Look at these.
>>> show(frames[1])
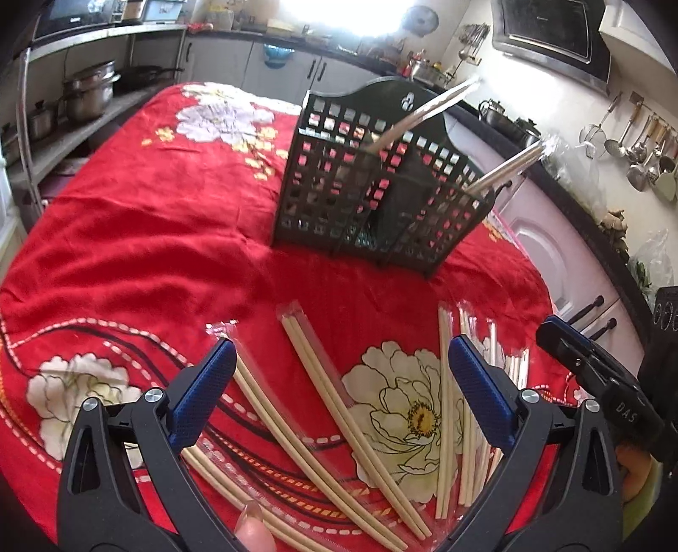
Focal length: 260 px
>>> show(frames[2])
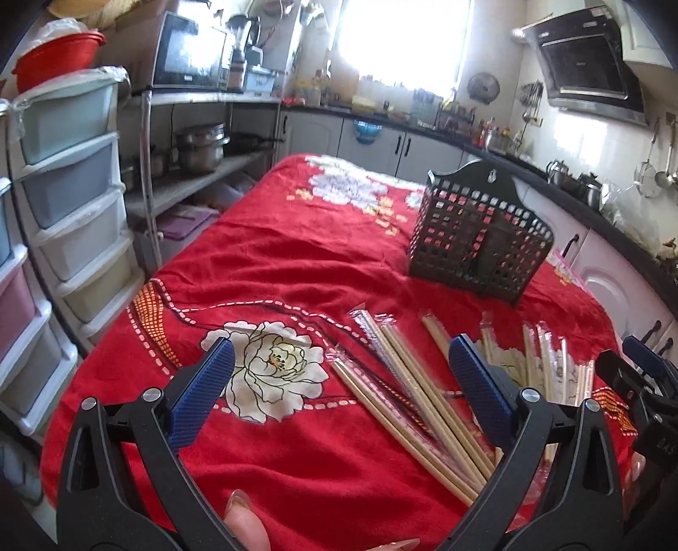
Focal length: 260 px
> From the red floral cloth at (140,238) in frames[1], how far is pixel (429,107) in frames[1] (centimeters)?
About 23.9 centimeters, straight-line.
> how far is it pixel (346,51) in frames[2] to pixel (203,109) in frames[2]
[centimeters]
Straight line: 129.1 centimeters.
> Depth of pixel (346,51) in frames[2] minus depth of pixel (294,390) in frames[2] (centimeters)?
143.1 centimeters farther.
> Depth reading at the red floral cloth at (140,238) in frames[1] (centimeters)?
Somewhere near 16.6 centimeters.
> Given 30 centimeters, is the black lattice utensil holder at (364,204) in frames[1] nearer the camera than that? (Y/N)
Y
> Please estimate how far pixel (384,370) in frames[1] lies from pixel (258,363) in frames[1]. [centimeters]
Just about 8.8 centimeters.
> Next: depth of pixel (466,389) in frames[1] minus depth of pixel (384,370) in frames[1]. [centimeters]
Looks like -9.2 centimeters.
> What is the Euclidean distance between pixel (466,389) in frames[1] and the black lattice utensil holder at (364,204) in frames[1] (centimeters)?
The distance is about 15.5 centimeters.
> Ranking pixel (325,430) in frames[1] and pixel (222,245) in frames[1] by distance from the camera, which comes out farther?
Pixel (222,245) in frames[1], by depth.
